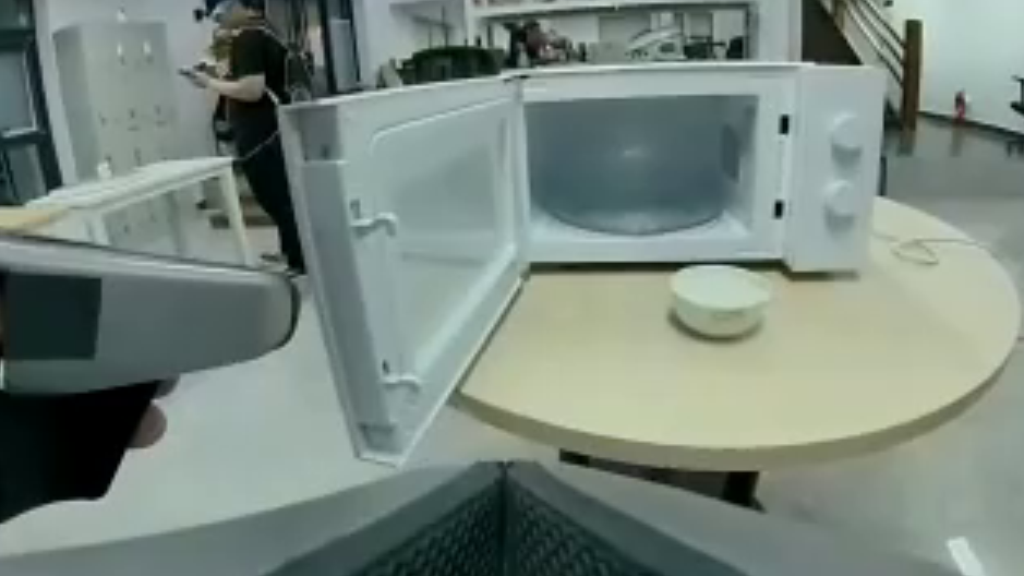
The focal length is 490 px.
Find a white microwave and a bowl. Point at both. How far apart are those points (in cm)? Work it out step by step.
White microwave: pixel (430, 194), depth ≈ 38.4 cm
Bowl: pixel (721, 302), depth ≈ 43.9 cm
Gap across the image ≈ 27.8 cm
Depth gap = 43.9 - 38.4 = 5.5 cm
Total distance = √(gap across the image² + depth gap²) = √(27.8² + 5.5²) = 28.3 cm
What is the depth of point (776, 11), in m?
3.115
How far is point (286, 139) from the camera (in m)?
0.257
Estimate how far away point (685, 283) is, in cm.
48.6
